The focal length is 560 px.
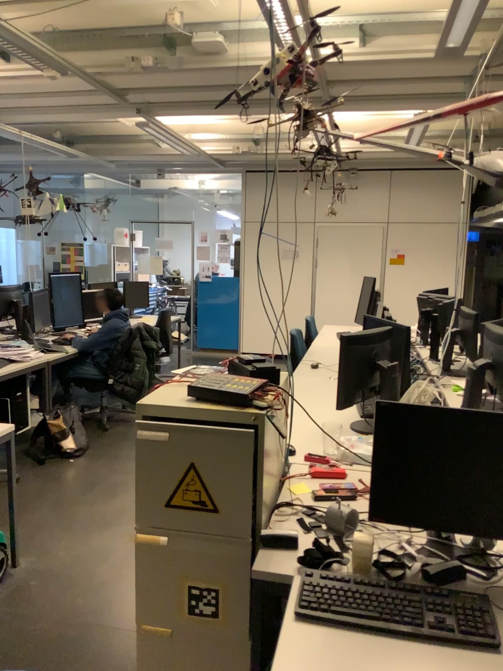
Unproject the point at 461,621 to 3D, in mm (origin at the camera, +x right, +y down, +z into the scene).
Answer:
(479, 667, 1264)

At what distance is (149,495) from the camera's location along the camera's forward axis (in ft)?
5.55

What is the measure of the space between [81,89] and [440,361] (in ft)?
11.2

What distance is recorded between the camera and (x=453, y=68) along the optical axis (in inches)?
142

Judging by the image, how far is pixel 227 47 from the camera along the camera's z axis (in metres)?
3.73

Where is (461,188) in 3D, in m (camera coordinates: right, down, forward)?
(1.27, -0.84, 3.36)

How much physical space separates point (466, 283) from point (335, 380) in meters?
1.66

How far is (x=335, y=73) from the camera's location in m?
3.66

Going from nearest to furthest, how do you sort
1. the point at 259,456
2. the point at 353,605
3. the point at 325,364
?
1. the point at 353,605
2. the point at 259,456
3. the point at 325,364

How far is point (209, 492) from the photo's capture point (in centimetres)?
165

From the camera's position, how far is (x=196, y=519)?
1672mm

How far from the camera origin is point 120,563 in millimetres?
2789

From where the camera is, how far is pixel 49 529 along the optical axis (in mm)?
3121

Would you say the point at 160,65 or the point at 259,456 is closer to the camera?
the point at 259,456

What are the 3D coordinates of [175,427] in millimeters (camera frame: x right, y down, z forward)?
(-224, 297, 1664)

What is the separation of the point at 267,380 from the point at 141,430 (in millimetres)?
504

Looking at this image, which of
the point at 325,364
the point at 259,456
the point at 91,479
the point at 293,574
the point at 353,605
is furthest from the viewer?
the point at 91,479

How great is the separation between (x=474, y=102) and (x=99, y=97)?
3.47 m

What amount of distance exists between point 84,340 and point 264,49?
2.76 metres

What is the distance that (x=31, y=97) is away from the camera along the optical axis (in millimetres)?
4414

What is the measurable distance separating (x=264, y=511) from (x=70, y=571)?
4.68ft

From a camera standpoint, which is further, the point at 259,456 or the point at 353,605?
the point at 259,456

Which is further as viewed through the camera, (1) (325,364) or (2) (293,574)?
(1) (325,364)
